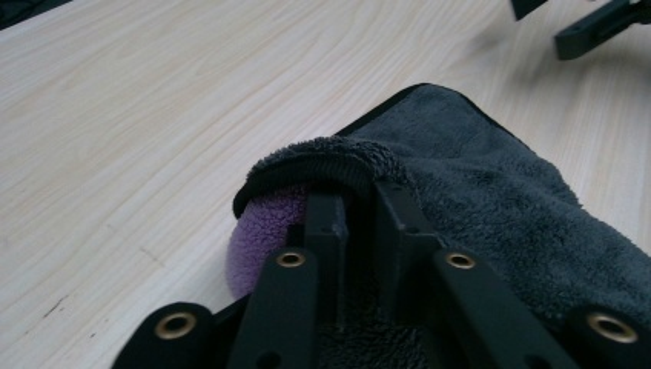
Q: What is the distance between the camera and the purple underside at (263, 237) in centimeters? Reply in plain English.
A: The purple underside at (263, 237) sits about 11.3 centimeters away.
Q: In three-dimensional space, how far apart are the surface at (33, 171) and the purple underside at (263, 237) in centimeters? Reply in plain English.
A: Estimated: 19.2 centimeters.
Q: Depth comparison between the surface at (62, 320) and the surface at (33, 171): which is farther? Reply in plain English.
A: The surface at (33, 171) is the farther one.
Q: Estimate depth: the surface at (332, 262). Answer in centimeters. Reply in plain English.
A: Its depth is about 7.6 centimeters.
Q: whats closer to the camera the surface at (422, 131) or the surface at (191, 268)
Reply in plain English.
A: The surface at (191, 268), by the look of it.
Q: Please report the distance between the lens and the surface at (625, 162). Answer in centimeters. Reply in plain English.
A: That's 23.1 centimeters.
Q: Given 5 centimeters, is the surface at (317, 182) nearer the camera than that?
A: no
